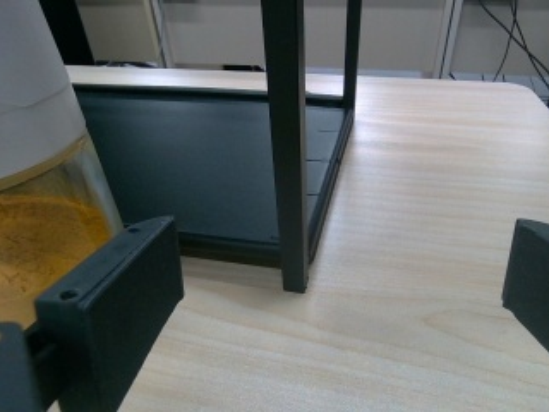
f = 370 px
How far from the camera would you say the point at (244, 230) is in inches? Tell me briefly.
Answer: About 8 inches from the camera.
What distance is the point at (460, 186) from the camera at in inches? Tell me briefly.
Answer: I'd say 10 inches.
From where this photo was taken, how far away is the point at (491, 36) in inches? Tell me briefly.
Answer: 49 inches.
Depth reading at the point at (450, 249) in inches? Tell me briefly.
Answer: 8 inches from the camera.
